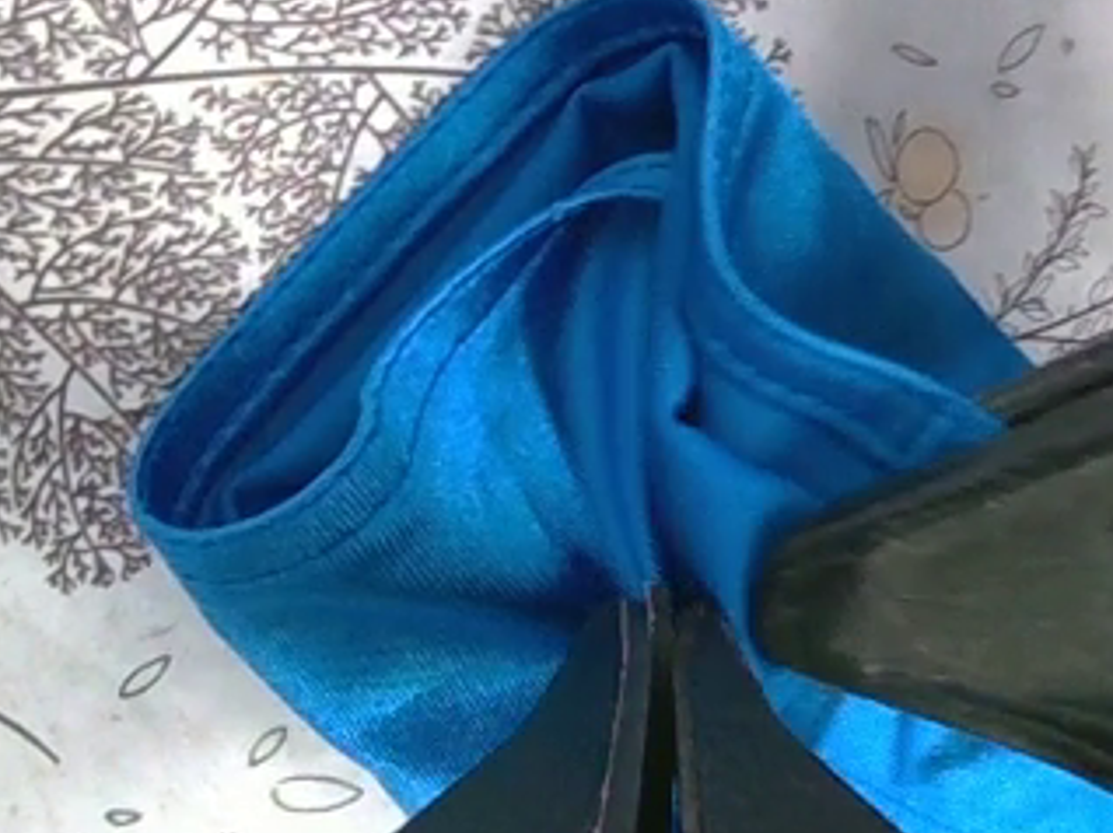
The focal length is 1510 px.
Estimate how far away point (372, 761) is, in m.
0.160
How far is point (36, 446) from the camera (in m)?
0.144
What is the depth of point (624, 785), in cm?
9.5
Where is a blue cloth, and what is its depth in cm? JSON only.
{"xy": [610, 341], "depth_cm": 15.7}
